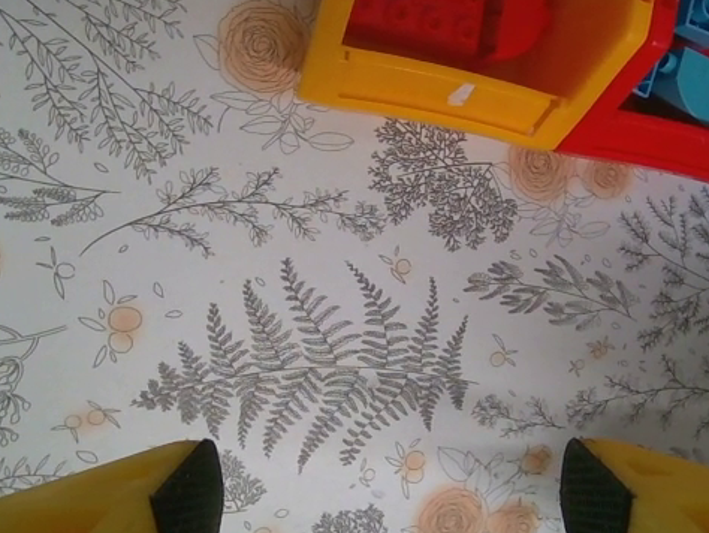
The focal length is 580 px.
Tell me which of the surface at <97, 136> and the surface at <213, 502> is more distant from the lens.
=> surface at <97, 136>
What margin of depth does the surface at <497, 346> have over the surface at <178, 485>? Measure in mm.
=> 222
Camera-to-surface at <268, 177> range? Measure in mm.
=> 257
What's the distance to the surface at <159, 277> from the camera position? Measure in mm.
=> 250
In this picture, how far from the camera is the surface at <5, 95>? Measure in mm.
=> 226
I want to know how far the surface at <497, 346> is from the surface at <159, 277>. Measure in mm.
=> 169
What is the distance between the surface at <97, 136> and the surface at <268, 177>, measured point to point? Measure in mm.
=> 70
